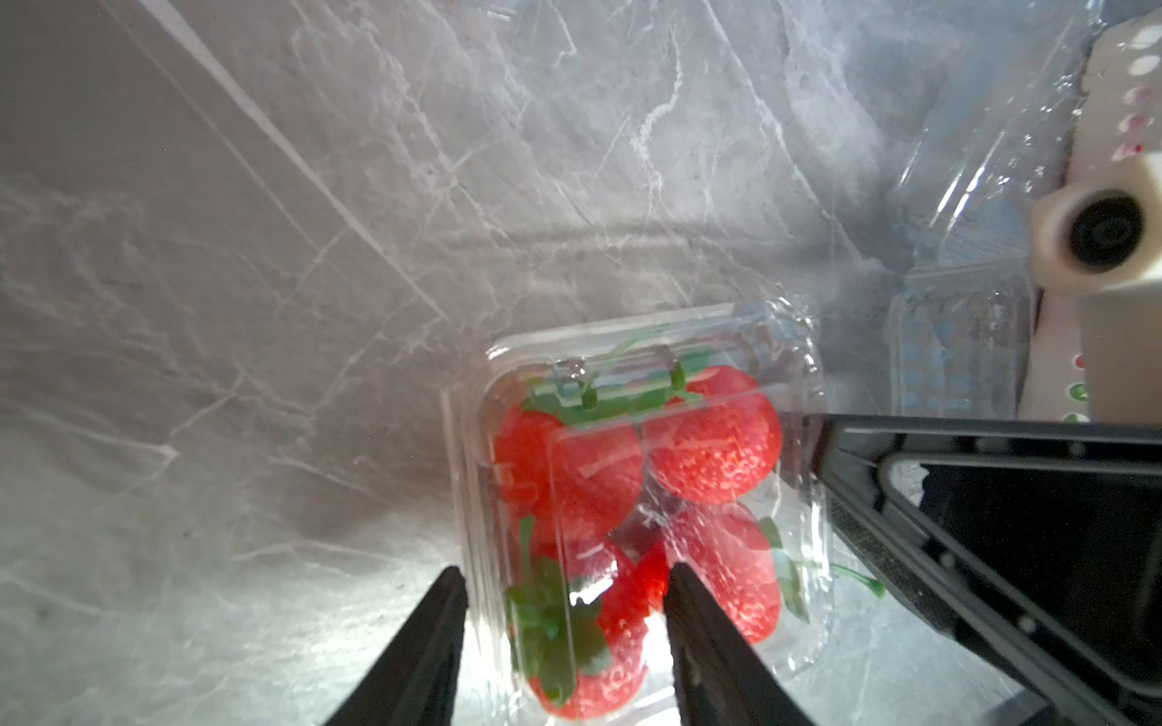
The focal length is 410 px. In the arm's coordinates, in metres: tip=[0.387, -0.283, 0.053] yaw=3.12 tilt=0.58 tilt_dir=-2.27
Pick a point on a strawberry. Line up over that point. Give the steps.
Strawberry: at (712, 447)
Spot straight below the gripper: (571, 586)
Gap right in the picture: about 0.038 m
Gap up in the picture: about 0.028 m
Picture right, in the arm's axes = (cos(yaw), sin(yaw)) = (cos(3.12), sin(3.12)) = (-1.000, 0.022)
Picture up, in the arm's axes = (-sin(yaw), cos(yaw)) = (-0.022, -1.000)
Move = gap right * picture right + gap up * picture up = 0.038 * (-1.000, 0.022) + 0.028 * (-0.022, -1.000) = (-0.039, -0.027) m
Target = tip + move = (0.387, -0.283) + (-0.039, -0.027) = (0.348, -0.310) m
Distance to move = sqrt((-0.039)^2 + (-0.027)^2) = 0.047 m
Lined up before the move (within 0.02 m)? 0.047 >= 0.02, so no
